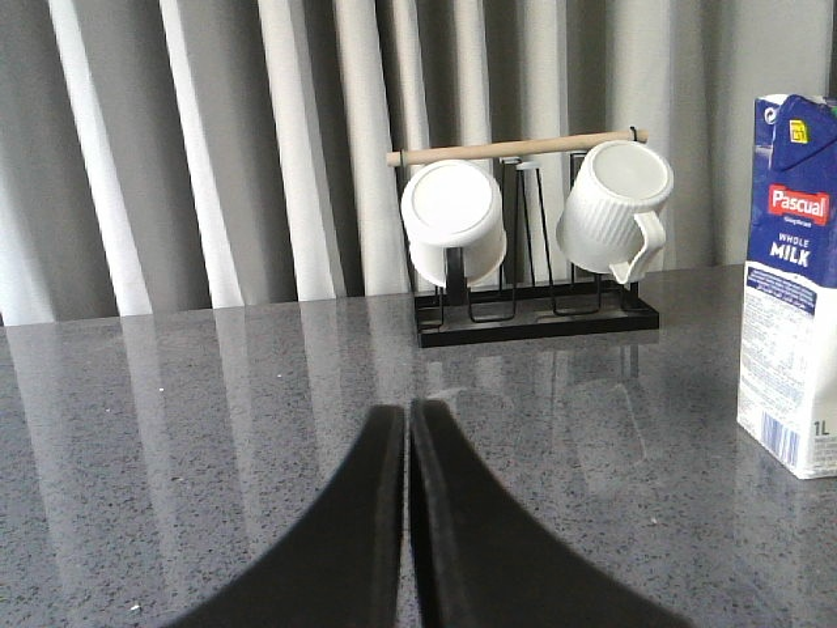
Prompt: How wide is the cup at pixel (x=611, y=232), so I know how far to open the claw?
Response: approximately 8.1 cm

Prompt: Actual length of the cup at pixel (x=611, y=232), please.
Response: approximately 11.7 cm

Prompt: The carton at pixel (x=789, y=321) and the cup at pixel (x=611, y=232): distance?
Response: approximately 20.9 cm

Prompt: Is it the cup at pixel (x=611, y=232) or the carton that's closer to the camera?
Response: the carton

